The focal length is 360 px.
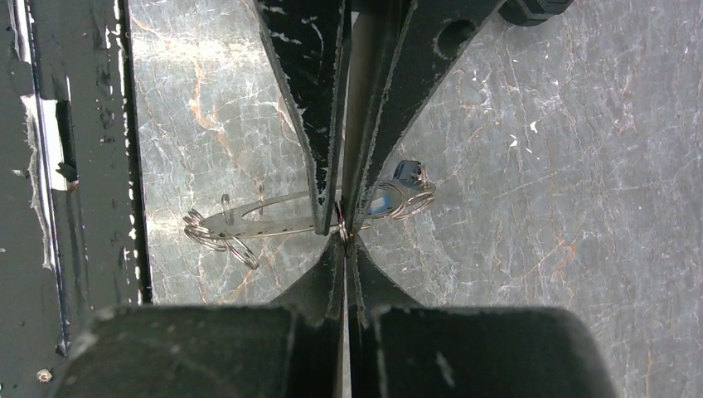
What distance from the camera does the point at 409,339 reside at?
3.2cm

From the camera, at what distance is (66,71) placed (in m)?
0.27

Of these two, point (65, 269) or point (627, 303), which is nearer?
point (65, 269)

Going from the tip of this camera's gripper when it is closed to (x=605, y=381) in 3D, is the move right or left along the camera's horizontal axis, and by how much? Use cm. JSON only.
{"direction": "right", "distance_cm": 2.4}

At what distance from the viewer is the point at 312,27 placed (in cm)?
7.1

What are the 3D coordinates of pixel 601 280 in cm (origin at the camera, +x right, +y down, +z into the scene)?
(26.8, 8.6, 37.8)

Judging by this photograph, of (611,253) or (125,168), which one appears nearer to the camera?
(125,168)

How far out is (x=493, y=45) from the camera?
0.32 m

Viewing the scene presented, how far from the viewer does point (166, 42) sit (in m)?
0.28

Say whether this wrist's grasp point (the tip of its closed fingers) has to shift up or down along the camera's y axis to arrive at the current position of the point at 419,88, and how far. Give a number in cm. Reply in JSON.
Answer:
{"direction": "up", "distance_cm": 4.3}

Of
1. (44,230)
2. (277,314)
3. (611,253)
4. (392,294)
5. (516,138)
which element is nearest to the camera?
(277,314)

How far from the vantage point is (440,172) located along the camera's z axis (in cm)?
33.0

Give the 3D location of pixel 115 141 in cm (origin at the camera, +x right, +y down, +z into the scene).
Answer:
(-18.6, -4.7, 28.3)

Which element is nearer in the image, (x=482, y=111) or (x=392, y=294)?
(x=392, y=294)

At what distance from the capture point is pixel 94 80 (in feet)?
0.90

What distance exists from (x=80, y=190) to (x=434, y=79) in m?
0.31

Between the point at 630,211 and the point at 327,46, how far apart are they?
424 mm

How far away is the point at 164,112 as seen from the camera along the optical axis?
0.29 m

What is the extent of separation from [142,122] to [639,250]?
50.0 cm

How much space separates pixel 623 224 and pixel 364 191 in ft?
1.26

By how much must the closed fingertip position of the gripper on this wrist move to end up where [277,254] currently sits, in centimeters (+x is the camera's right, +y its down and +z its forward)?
(-6.3, 3.2, 16.8)

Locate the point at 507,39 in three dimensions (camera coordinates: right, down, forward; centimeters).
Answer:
(14.3, -14.6, 32.3)

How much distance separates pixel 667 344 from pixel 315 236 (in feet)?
1.39

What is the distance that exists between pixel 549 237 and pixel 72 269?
0.43 metres

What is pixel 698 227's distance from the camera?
1.274 ft

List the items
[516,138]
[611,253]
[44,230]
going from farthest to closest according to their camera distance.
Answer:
[611,253] → [516,138] → [44,230]

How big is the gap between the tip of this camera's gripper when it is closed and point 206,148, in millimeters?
195
